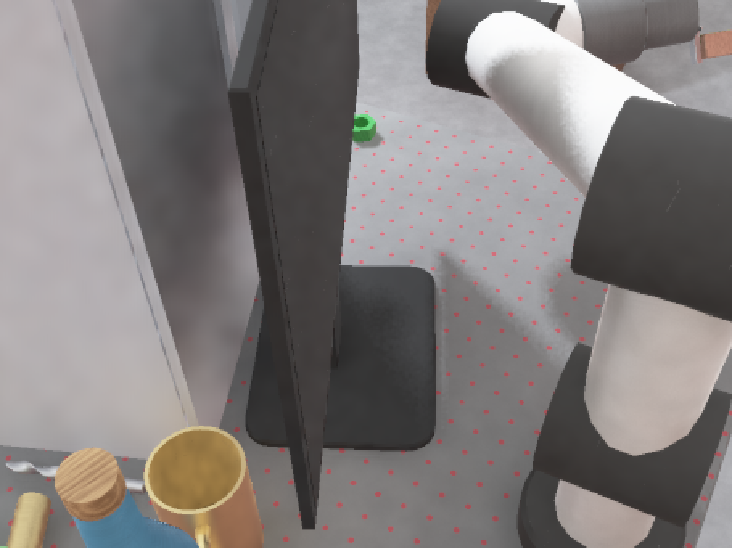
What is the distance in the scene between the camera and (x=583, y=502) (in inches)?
24.53

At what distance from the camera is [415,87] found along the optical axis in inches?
102.12

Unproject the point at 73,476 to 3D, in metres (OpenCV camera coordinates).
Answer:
(-0.137, 0.095, 0.403)

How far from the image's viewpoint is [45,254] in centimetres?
58.3

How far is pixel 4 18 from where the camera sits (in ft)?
1.494

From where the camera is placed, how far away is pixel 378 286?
2.902 ft

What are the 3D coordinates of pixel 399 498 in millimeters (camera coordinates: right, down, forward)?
(28, 188, 727)

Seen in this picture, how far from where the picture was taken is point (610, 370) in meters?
0.518

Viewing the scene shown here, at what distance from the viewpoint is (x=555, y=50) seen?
64.5cm

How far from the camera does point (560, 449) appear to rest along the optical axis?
1.889ft

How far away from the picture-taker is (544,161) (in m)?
1.030

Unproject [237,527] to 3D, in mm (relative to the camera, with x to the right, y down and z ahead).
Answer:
(-95, 187, 636)
